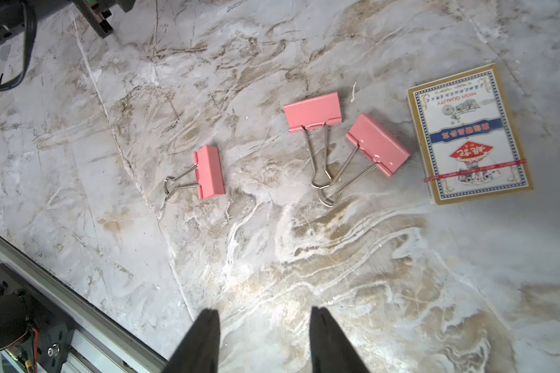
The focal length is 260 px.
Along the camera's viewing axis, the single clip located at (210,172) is 272 millimetres out.
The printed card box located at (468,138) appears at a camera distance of 192 millimetres.
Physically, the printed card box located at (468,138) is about 86 millimetres in length.
